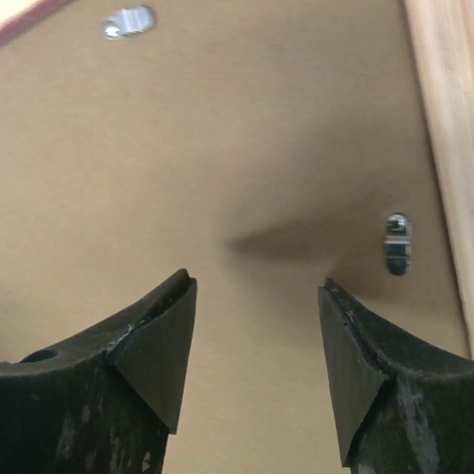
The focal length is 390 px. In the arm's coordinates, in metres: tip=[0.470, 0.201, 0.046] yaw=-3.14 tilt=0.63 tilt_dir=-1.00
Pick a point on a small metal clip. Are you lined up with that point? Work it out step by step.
Small metal clip: pixel (133, 20)
Going straight down, the gripper lands at: (278, 263)
Gap right in the image ≈ -0.053 m
Gap up in the image ≈ 0.097 m
Image right, in the arm's axes = (cos(yaw), sin(yaw)) = (cos(-3.14), sin(-3.14)) = (-1.000, -0.002)
Image up, in the arm's axes = (-sin(yaw), cos(yaw)) = (0.002, -1.000)
Move = gap right × image right + gap up × image up = -0.053 × (-1.000, -0.002) + 0.097 × (0.002, -1.000) = (0.053, -0.097) m
New position = tip + move = (0.470, 0.201) + (0.053, -0.097) = (0.523, 0.104) m
Length of the move = √(0.053² + (-0.097)²) = 0.111 m
Lined up (within 0.02 m)? 0.111 ≥ 0.02, so no
